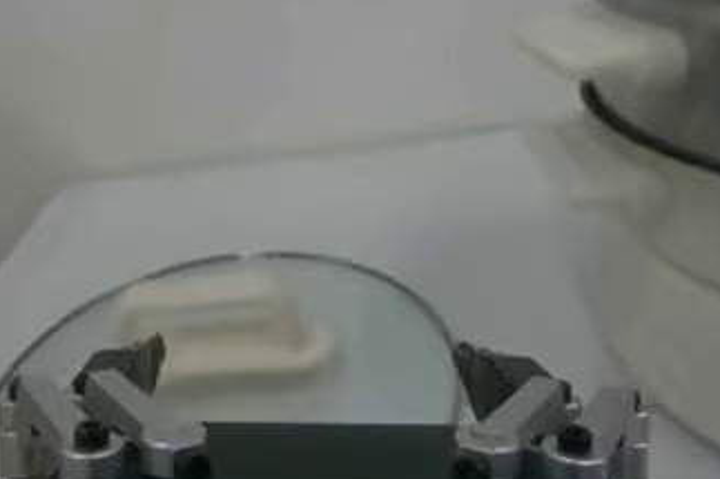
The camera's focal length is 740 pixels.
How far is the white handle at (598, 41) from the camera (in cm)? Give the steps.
Real span ≈ 6.9 cm
Edges: (516, 39), (683, 45)
Span in the image = sqrt((683 - 516)^2 + (45 - 39)^2) = 167 px
Depth = focal length * real span / span in the image = 740 * 6.9 / 167 = 30.6 cm
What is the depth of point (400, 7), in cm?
66.5
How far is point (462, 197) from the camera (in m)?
0.60
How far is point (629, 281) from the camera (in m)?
0.36
